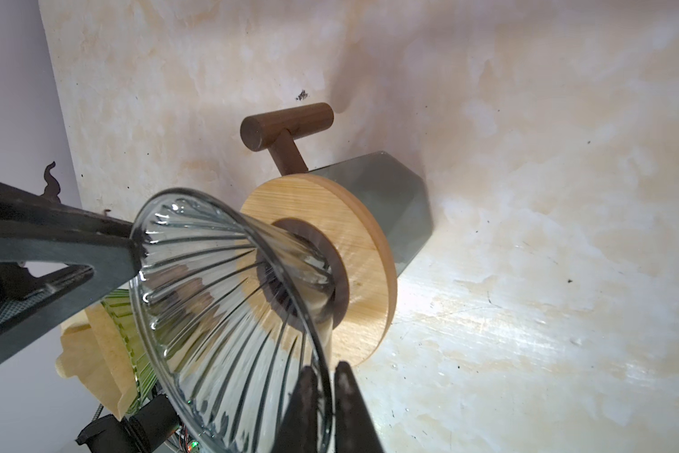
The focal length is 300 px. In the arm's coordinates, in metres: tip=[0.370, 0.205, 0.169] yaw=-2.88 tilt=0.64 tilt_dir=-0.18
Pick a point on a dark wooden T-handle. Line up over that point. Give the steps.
Dark wooden T-handle: at (272, 130)
Where the gripper would land: (383, 306)
Error right in the picture ~ -0.081 m
Error up in the picture ~ 0.074 m
Picture right, in the arm's axes = (cos(yaw), sin(yaw)) = (cos(-2.88), sin(-2.88)) = (-0.966, -0.259)
Picture up, in the arm's axes = (-sin(yaw), cos(yaw)) = (0.259, -0.966)
Move = error right * picture right + error up * picture up = -0.081 * (-0.966, -0.259) + 0.074 * (0.259, -0.966) = (0.097, -0.051) m
Target = tip + move = (0.370, 0.205) + (0.097, -0.051) = (0.467, 0.154) m
Length of the move = sqrt(0.097**2 + (-0.051)**2) = 0.110 m
Already lined up (within 0.02 m)? 0.110 >= 0.02, so no
